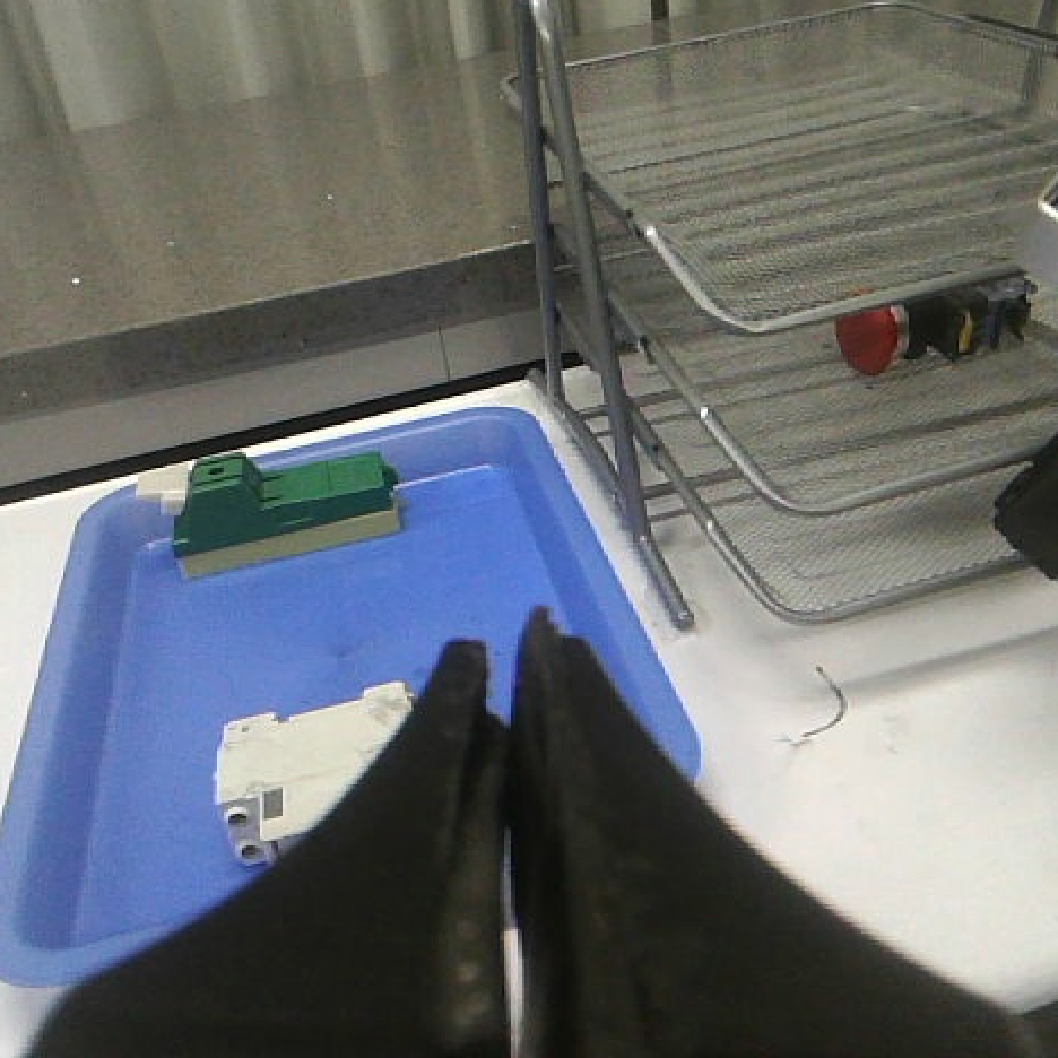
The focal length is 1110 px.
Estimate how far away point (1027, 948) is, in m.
0.355
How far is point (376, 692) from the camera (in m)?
0.443
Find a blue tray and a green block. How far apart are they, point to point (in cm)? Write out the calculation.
Blue tray: pixel (114, 853), depth ≈ 43.7 cm
Green block: pixel (243, 514), depth ≈ 58.5 cm
Difference in the image plane ≈ 12.7 cm
Depth difference = 58.5 − 43.7 = 14.8 cm
Straight-line distance = √(difference in the image plane² + depth difference²) = √(12.7² + 14.8²) = 19.5 cm
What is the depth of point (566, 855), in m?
0.080
